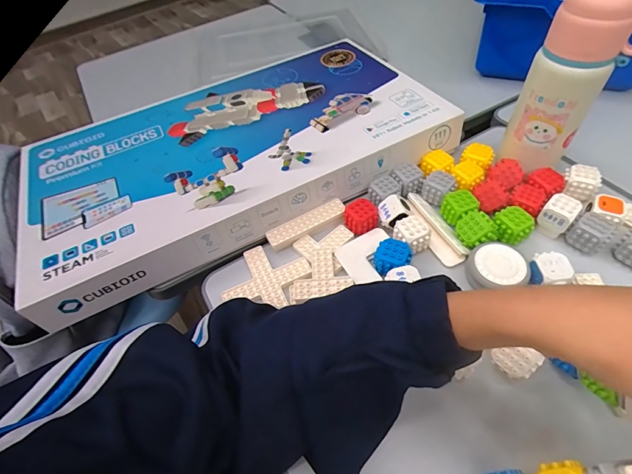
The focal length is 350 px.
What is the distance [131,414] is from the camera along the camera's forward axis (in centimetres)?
21.9

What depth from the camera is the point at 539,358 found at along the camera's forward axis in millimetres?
293

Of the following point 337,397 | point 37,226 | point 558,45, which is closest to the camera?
point 337,397

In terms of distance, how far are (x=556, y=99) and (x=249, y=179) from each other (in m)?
0.34

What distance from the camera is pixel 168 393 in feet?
0.77

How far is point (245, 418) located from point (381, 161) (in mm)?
320

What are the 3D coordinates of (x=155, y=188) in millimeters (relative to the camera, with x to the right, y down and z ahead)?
(-189, -58, 415)

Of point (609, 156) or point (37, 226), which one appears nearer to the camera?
point (37, 226)

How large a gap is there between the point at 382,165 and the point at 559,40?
0.690ft

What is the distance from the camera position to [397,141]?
0.43 metres

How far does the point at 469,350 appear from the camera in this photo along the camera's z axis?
0.711ft

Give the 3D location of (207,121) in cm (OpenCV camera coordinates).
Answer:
(-15.3, -16.2, 49.6)

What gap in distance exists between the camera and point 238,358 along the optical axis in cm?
25.7

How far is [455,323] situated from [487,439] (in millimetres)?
161

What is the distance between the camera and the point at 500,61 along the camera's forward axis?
1.946 feet

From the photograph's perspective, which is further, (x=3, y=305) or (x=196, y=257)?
(x=3, y=305)

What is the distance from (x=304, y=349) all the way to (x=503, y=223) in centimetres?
27.8

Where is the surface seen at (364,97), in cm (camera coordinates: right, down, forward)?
(6.9, -19.9, 50.2)

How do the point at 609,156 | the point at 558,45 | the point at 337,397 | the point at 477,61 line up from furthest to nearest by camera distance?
the point at 477,61 → the point at 609,156 → the point at 558,45 → the point at 337,397

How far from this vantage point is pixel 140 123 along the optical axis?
0.50 m

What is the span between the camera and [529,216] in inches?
15.23

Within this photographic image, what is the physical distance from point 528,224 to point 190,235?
0.36 m

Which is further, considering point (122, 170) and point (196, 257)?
point (122, 170)
